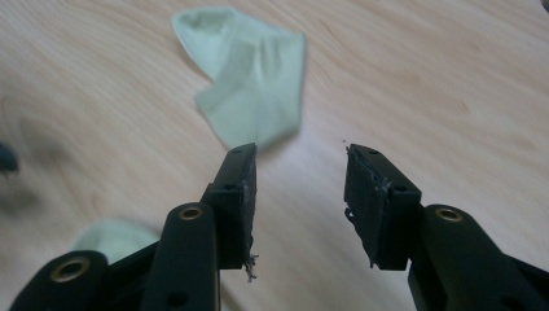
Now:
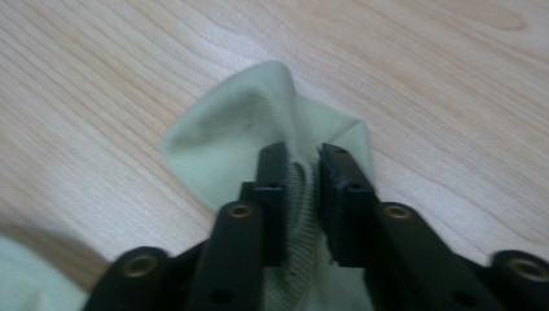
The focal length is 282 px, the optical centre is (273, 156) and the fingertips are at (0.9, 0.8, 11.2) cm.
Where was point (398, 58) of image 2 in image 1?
[381, 128]
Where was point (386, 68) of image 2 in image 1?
[373, 133]
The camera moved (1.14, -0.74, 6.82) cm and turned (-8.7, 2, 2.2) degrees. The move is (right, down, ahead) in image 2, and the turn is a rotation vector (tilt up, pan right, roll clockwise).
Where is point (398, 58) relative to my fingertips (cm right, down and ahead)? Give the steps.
Match in image 1: (381, 128)
Lens distortion: small
Without the rotation = (381, 128) rotated by (8.7, -2, -2.2) degrees = (371, 80)
Parallax in x = 371 - 398 = -27 px
Pixels from centre = 371 - 273 = 98 px
Depth = (focal length * move right - pixels from centre * move ahead) / parallax = (282 * 1.14 - 98 * 6.82) / (-27) = (321.48 - 668.36) / (-27) = -346.88 / (-27) = 12.8 cm
Right of the camera = (x - centre x) * depth / focal length = (398 - 273) * 12.8 / 282 = 5.7 cm
Down from the camera = (y - centre y) * depth / focal length = (58 - 156) * 12.8 / 282 = -4.4 cm
Offset = (right, down, depth) - fingertips = (5.7, -4.4, 12.8) - (0.9, 0.8, 11.2) = (4.8, -5.2, 1.6) cm
Would closing now pinch that exact spot? no
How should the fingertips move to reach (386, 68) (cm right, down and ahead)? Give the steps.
Match in image 1: (373, 133)
Lens distortion: small
Without the rotation = (373, 133) rotated by (8.7, -2, -2.2) degrees = (363, 86)
Parallax in x = 363 - 386 = -23 px
Pixels from centre = 363 - 273 = 90 px
Depth = (focal length * move right - pixels from centre * move ahead) / parallax = (282 * 1.14 - 90 * 6.82) / (-23) = (321.48 - 613.8) / (-23) = -292.32 / (-23) = 12.7 cm
Right of the camera = (x - centre x) * depth / focal length = (386 - 273) * 12.7 / 282 = 5.1 cm
Down from the camera = (y - centre y) * depth / focal length = (68 - 156) * 12.7 / 282 = -4.0 cm
Offset = (right, down, depth) - fingertips = (5.1, -4.0, 12.7) - (0.9, 0.8, 11.2) = (4.2, -4.8, 1.5) cm
Would closing now pinch that exact spot? no
